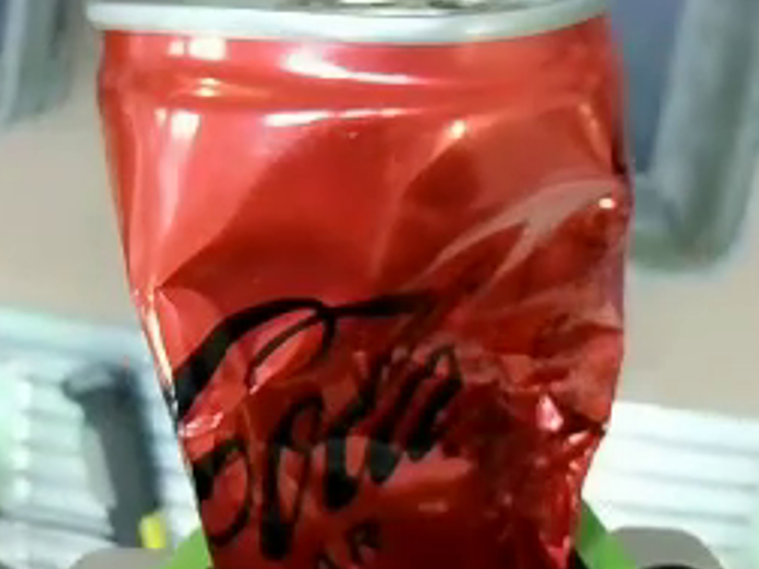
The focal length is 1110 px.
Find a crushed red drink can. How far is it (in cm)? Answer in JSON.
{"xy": [371, 170], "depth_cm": 9.7}
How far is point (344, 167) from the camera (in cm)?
9.7
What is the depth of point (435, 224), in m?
0.100
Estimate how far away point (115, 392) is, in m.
0.793
